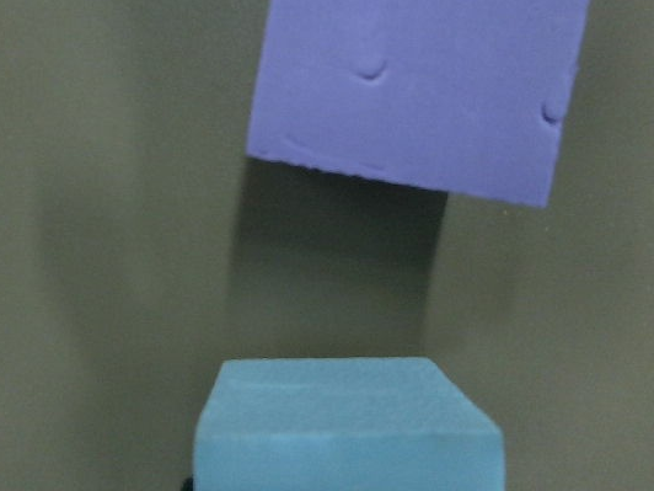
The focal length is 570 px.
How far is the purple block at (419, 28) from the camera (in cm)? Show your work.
Physical size ≈ 6.0 cm
Opposite edges: (271, 3), (578, 55)
Size in pixels = √((578 − 271)² + (55 − 3)²) = 311 px
Depth = focal length × physical size / size in pixels = 570 × 6.0 / 311 = 11.0 cm
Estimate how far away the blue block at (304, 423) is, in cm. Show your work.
Physical size ≈ 5.6 cm
Opposite edges: (198, 423), (496, 423)
Size in pixels = 496 − 198 = 298 px
Depth = focal length × physical size / size in pixels = 570 × 5.6 / 298 = 10.7 cm
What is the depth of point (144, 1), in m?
0.165
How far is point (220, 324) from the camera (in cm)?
17.5
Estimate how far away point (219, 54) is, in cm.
16.6
